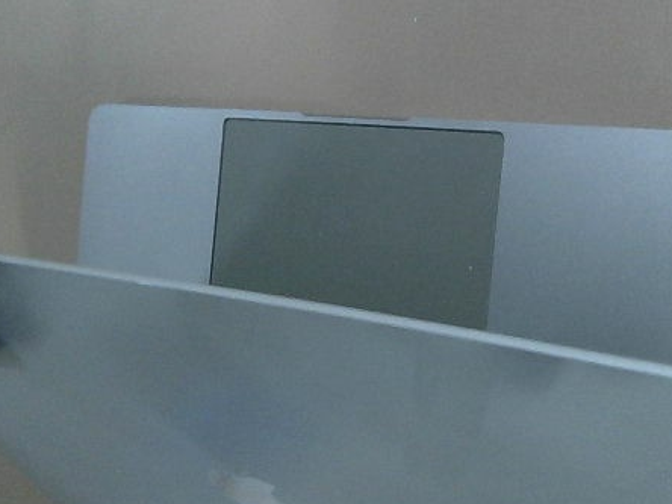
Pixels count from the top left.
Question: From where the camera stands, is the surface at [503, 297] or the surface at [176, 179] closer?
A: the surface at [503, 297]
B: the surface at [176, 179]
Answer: A

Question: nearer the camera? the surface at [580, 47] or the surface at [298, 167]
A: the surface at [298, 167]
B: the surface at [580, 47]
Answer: B

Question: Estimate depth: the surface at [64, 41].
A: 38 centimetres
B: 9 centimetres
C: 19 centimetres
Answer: A

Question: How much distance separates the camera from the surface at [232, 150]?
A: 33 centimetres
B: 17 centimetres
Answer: A

